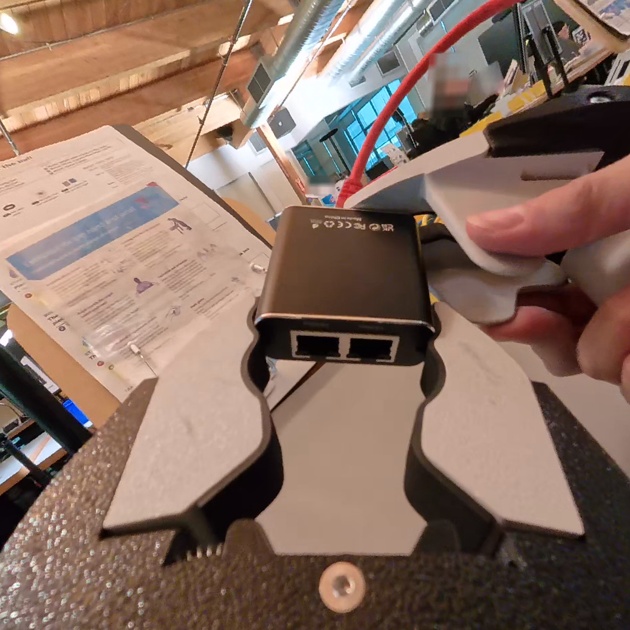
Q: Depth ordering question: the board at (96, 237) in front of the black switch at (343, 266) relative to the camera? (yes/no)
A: No
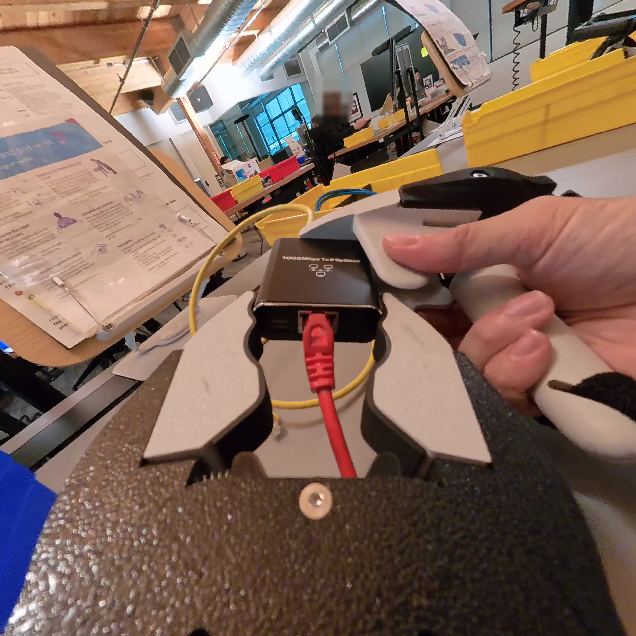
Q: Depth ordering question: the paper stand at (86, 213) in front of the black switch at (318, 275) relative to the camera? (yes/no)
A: No
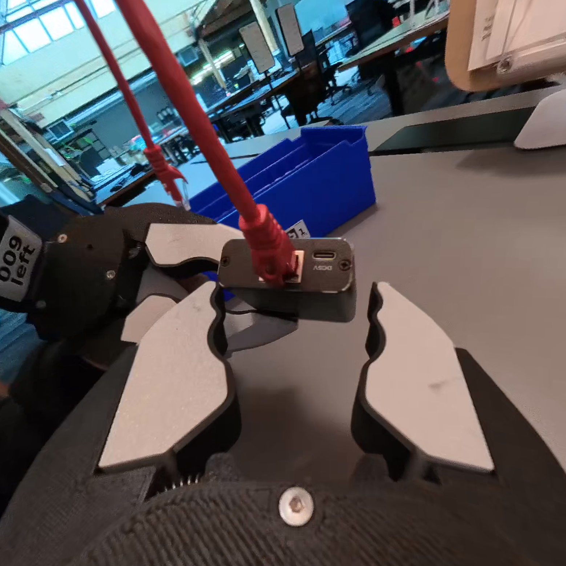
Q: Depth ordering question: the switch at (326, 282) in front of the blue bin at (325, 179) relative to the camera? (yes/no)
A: Yes
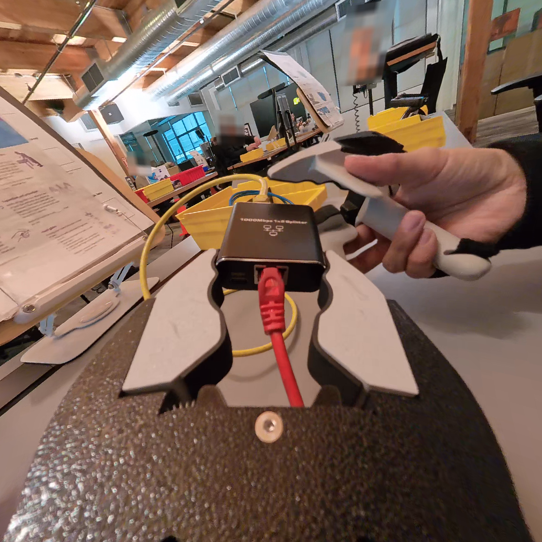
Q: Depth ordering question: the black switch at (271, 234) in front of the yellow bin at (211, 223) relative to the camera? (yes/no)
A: Yes
